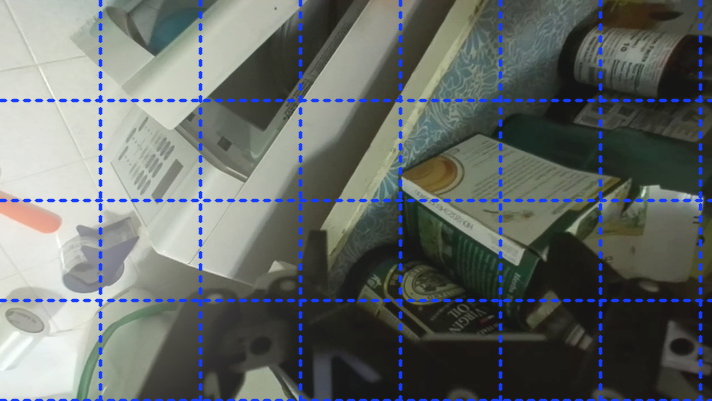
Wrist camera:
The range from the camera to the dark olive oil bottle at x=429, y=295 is 0.245 metres.
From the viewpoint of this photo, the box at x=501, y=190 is 0.246 metres away.
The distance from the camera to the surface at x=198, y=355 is 0.087 metres.
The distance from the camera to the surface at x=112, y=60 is 0.279 metres.
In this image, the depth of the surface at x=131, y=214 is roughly 0.533 metres.
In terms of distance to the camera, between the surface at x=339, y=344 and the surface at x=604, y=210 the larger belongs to the surface at x=604, y=210.
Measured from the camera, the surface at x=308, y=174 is 0.355 metres away.
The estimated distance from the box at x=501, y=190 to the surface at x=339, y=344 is 0.187 metres.
